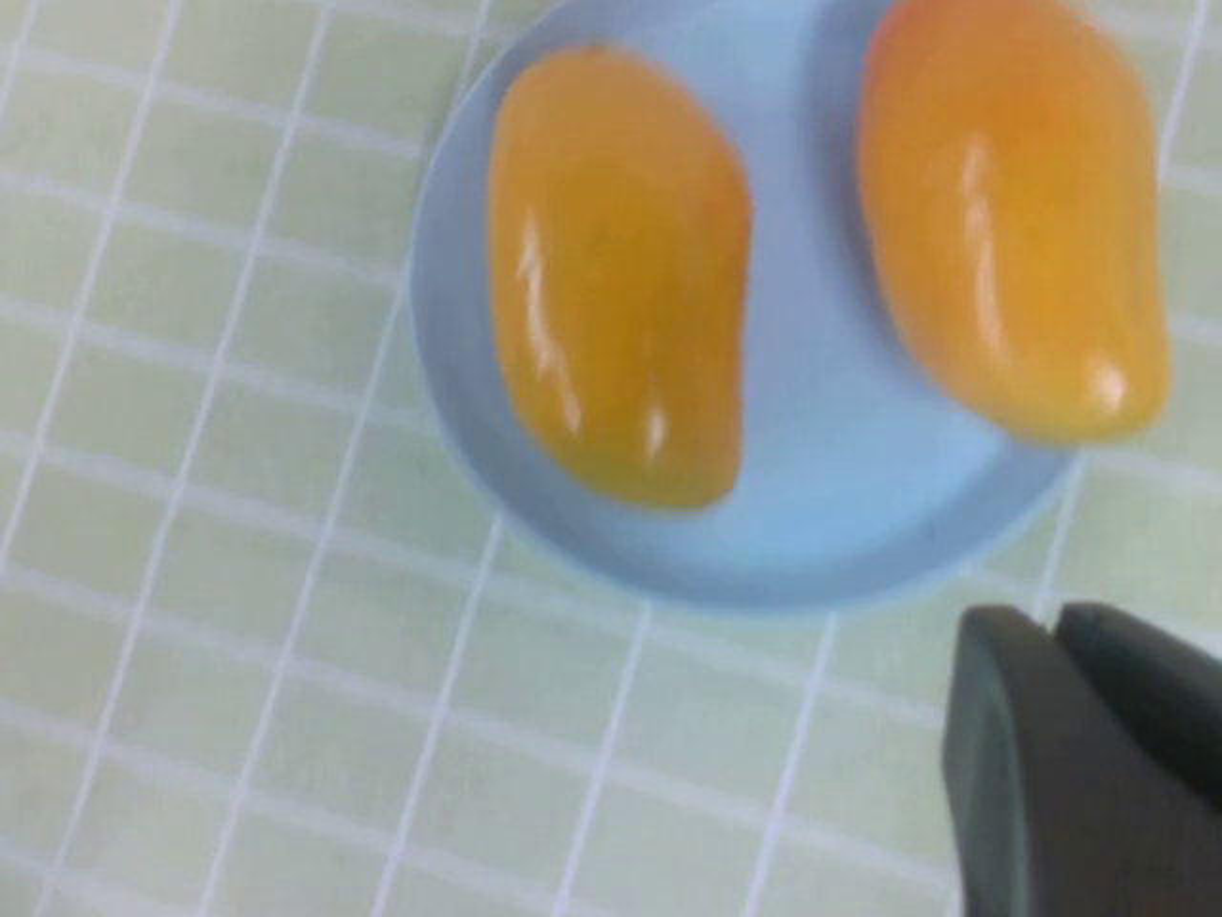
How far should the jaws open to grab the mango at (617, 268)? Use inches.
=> 2.5
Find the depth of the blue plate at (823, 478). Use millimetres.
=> 317
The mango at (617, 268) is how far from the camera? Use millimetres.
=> 266
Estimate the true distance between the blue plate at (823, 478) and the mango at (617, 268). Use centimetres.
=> 9.1
